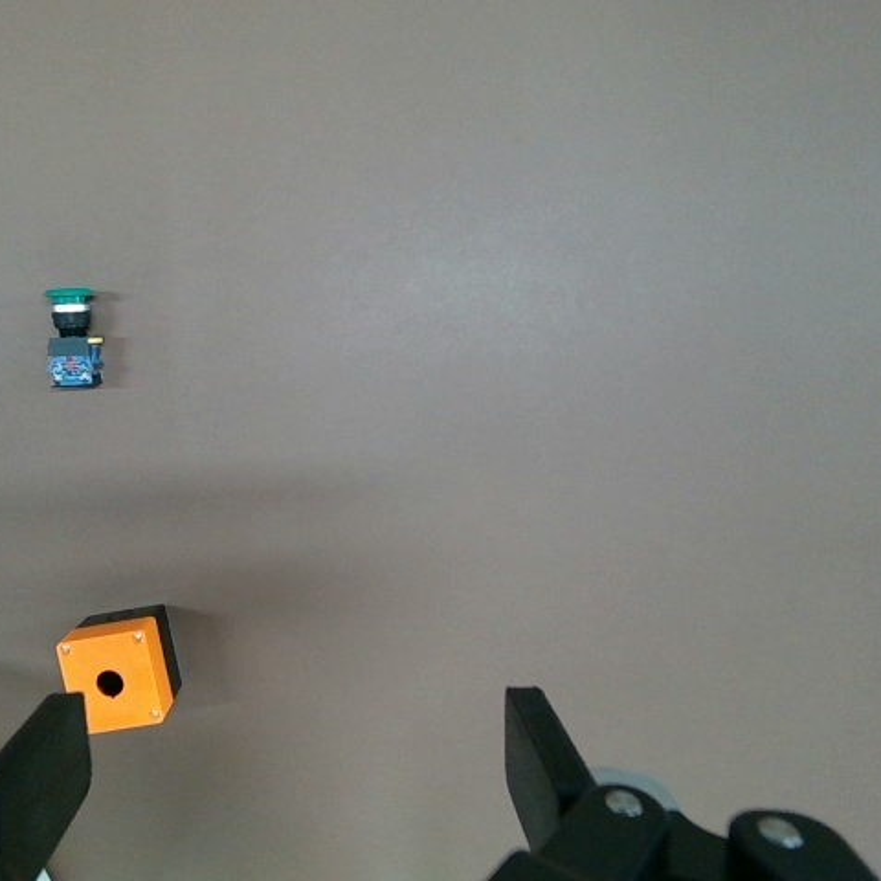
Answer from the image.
**Question:** What is the remaining forward travel for the fingers to reach the orange box at (118, 670)?
A) 0.18 m B) 0.38 m C) 0.09 m
**Answer:** B

**Question:** Please say if the orange box at (118, 670) is on the left or right of the tool.
A) right B) left
**Answer:** B

